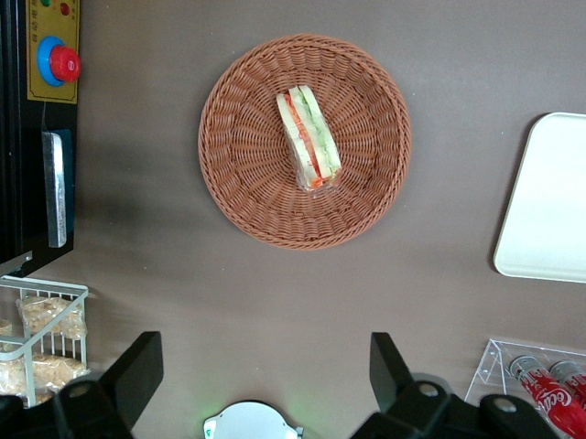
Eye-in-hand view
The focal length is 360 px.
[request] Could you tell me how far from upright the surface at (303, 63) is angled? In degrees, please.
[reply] 41°.
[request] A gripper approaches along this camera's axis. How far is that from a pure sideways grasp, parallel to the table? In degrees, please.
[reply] 72°.
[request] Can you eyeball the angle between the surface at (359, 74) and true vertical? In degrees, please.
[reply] 30°.
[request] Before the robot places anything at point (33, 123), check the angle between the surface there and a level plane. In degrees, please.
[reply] 90°.
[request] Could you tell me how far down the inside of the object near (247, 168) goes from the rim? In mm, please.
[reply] 47 mm.
